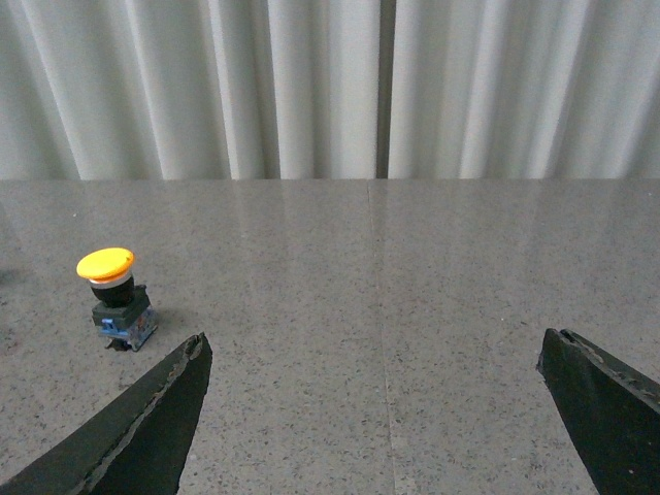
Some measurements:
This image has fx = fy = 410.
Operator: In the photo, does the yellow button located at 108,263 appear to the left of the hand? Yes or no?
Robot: Yes.
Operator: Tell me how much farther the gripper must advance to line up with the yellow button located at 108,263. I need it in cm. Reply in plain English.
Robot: The forward distance from the fingertips along the gripper's axis to the yellow button located at 108,263 is 17 centimetres.
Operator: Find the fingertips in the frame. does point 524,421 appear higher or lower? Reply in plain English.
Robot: In the frame, point 524,421 appears lower than the fingertips.
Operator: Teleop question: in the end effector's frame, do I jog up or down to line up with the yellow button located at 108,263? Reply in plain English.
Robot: In the tool frame, the vertical direction toward the yellow button located at 108,263 is down.
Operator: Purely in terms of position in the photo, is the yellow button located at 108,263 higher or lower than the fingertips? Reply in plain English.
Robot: The yellow button located at 108,263 is higher in the photo.
